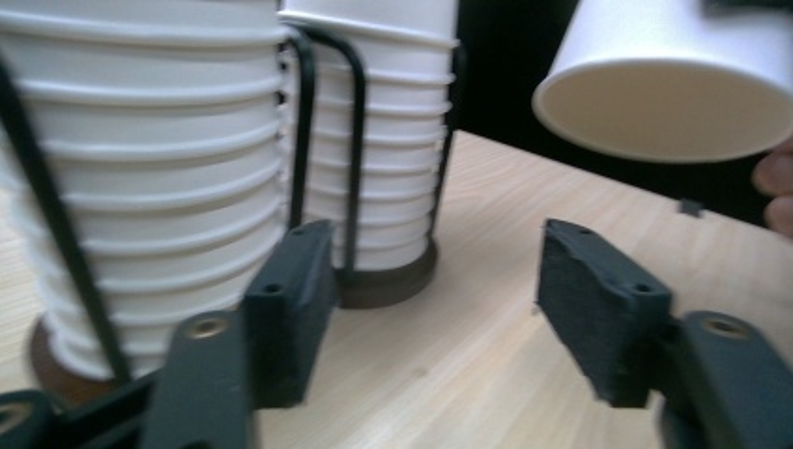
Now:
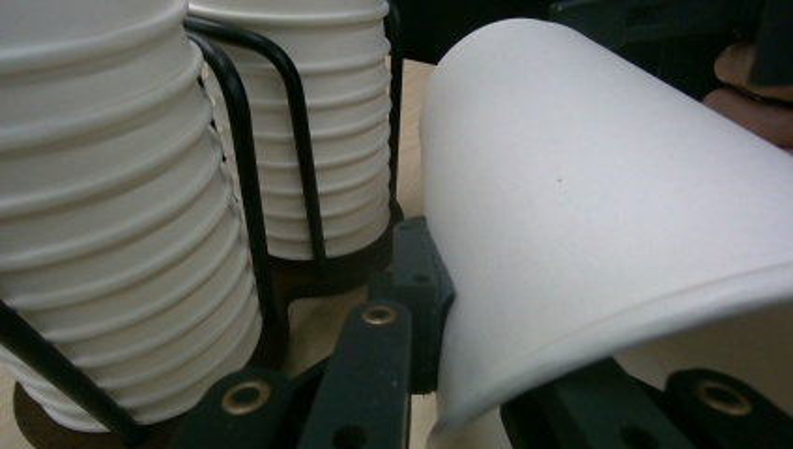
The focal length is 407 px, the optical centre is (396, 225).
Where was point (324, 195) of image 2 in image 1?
[366, 201]
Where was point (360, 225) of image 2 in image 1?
[395, 242]
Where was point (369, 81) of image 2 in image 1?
[428, 101]
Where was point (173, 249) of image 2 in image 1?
[219, 189]
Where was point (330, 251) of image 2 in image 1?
[360, 263]
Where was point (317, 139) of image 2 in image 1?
[370, 143]
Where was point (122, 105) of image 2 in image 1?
[215, 35]
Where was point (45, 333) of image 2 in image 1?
[85, 240]
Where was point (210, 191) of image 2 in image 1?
[265, 152]
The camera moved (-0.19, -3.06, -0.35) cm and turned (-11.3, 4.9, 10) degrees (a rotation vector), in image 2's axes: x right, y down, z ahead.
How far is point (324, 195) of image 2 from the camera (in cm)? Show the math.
Match in image 1: (366, 201)
Lens distortion: small
Without the rotation = (366, 201) rotated by (11.3, -4.9, -10) degrees = (318, 127)
Shift in y = 127 - 195 = -68 px
Pixels from centre = 127 - 225 = -98 px
Depth = (focal length * move down - pixels from centre * move ahead) / shift = (407 * (-3.06) - (-98) * (-0.35)) / (-68) = (-1245.42 - 34.3) / (-68) = -1279.72 / (-68) = 18.8 cm
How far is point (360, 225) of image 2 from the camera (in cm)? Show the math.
Match in image 1: (395, 242)
Lens distortion: small
Without the rotation = (395, 242) rotated by (11.3, -4.9, -10) degrees = (356, 164)
Shift in y = 164 - 225 = -61 px
Pixels from centre = 164 - 225 = -61 px
Depth = (focal length * move down - pixels from centre * move ahead) / shift = (407 * (-3.06) - (-61) * (-0.35)) / (-61) = (-1245.42 - 21.35) / (-61) = -1266.77 / (-61) = 20.8 cm
